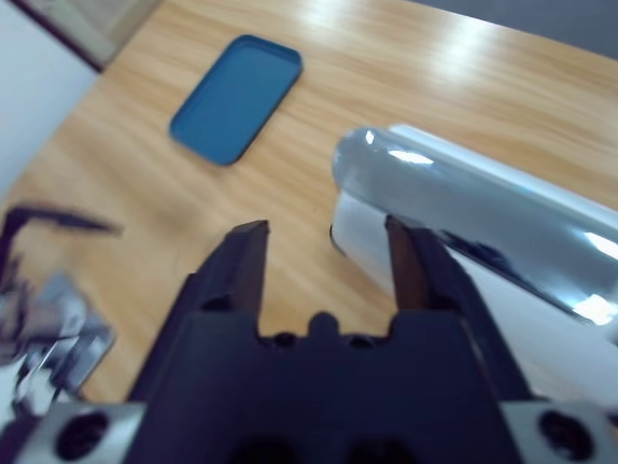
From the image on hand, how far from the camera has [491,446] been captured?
0.039 meters

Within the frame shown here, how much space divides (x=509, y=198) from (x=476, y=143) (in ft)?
0.944

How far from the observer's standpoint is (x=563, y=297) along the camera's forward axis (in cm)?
14.7

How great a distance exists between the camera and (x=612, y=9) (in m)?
1.171

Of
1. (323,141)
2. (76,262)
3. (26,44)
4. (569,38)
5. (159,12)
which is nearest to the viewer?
(323,141)

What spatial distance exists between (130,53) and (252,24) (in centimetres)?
28.2

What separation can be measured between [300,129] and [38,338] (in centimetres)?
47.5

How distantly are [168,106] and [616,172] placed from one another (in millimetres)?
684

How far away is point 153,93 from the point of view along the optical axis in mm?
630

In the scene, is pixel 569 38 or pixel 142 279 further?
pixel 569 38

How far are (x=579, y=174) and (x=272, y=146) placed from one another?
1.344ft

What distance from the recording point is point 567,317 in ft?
0.481

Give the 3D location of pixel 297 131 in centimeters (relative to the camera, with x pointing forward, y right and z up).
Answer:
(50.6, -1.7, 15.7)

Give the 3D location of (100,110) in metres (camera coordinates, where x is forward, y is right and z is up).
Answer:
(0.661, -0.418, 0.244)

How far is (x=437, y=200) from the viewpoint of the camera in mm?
175

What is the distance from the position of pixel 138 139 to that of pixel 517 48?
0.631 metres

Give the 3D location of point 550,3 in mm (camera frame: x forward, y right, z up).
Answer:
(1263, 999, 947)

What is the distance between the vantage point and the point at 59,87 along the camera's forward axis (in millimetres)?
696

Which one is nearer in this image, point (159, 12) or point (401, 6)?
point (401, 6)

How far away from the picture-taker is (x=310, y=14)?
0.574 metres

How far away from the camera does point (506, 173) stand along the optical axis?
0.591ft

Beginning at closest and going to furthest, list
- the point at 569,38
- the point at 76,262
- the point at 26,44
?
the point at 76,262 → the point at 26,44 → the point at 569,38

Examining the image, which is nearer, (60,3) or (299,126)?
(299,126)
